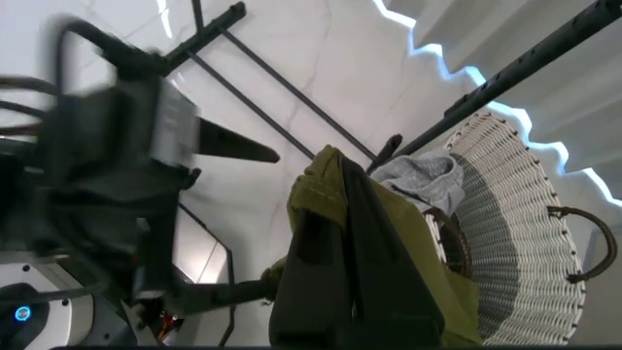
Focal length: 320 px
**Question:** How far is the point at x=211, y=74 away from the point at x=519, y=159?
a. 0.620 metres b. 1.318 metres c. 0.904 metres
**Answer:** c.

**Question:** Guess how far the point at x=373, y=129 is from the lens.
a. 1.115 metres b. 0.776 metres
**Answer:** a.

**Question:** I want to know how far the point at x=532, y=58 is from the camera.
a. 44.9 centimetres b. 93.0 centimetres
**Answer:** a.

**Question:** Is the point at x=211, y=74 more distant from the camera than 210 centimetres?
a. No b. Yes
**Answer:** a.

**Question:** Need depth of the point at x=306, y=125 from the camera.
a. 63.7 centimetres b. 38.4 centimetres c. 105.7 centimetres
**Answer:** c.

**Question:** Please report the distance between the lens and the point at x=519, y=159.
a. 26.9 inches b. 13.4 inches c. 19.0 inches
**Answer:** a.

